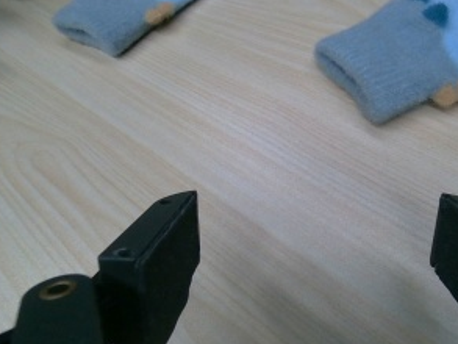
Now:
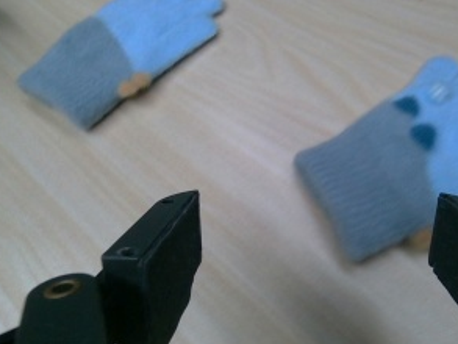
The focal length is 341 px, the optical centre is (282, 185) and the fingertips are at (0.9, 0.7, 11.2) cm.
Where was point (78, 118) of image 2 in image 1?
[110, 41]
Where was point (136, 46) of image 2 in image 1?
out of view
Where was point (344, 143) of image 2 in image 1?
[361, 28]
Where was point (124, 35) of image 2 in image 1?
out of view
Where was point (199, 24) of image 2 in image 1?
out of view
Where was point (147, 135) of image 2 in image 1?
[175, 54]
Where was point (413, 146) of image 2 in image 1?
[427, 24]
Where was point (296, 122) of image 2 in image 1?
[312, 30]
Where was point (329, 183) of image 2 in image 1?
[349, 54]
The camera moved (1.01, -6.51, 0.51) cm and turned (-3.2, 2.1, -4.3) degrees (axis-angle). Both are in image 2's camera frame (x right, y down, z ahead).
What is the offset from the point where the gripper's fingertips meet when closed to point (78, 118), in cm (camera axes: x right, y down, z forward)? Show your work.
Same point in image 1: (110, 41)
Lens distortion: small
Without the rotation = (110, 41) rotated by (3.2, -2.1, 4.3) degrees = (102, 1)
Disparity in y = 1 − 118 = -117 px
Pixels from centre = 1 − 185 = -184 px
Depth = (focal length × move down − pixels from centre × move ahead) / disparity = (341 × (-6.51) − (-184) × 0.51) / (-117) = (-2219.91 − (-93.84)) / (-117) = -2126.07 / (-117) = 18.2 cm
Right of the camera ≈ -11.0 cm
Down from the camera ≈ -3.7 cm
Offset = (right, down, depth) − fingertips = (-11.0, -3.7, 18.2) − (0.9, 0.7, 11.2) = (-11.9, -4.4, 7.0) cm
If I closed now, would that point be between the fingertips? no
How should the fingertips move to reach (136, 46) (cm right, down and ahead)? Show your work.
Same point in image 1: out of view, so can't triangulate
Estimated depth ≈ 20.6 cm
Right of the camera = (x − centre x) × depth / focal length = (136 − 282) × 20.6 / 341 = -8.8 cm
Down from the camera = (y − centre y) × depth / focal length = (46 − 185) × 20.6 / 341 = -8.4 cm
Offset = (right, down, depth) − fingertips = (-8.8, -8.4, 20.6) − (0.9, 0.7, 11.2) = (-9.7, -9.1, 9.4) cm
If I closed now, would that point be between the fingertips? no
